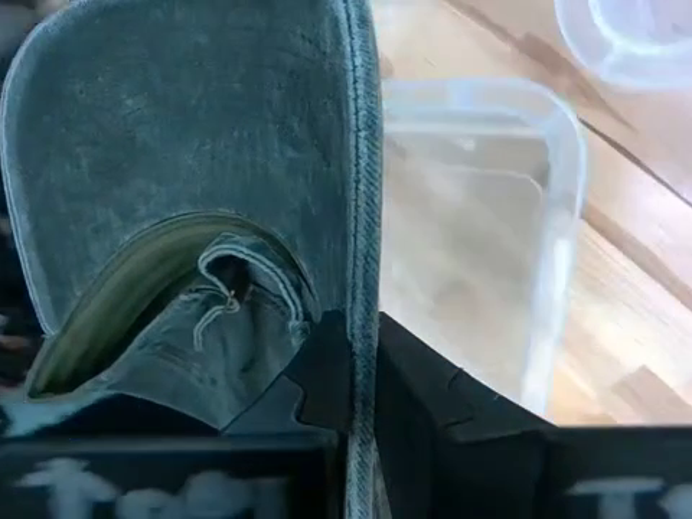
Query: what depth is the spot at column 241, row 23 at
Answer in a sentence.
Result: I'd say 15.7 cm.
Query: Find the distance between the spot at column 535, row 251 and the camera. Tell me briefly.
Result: Roughly 32.7 cm from the viewpoint.
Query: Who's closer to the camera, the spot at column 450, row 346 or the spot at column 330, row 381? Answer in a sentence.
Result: It's the spot at column 330, row 381.
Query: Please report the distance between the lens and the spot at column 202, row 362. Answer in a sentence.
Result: The camera is 17.8 cm from the spot at column 202, row 362.
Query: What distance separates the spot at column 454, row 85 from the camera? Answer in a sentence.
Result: I'd say 33.4 cm.
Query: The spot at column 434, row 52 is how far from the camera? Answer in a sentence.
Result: I'd estimate 33.8 cm.
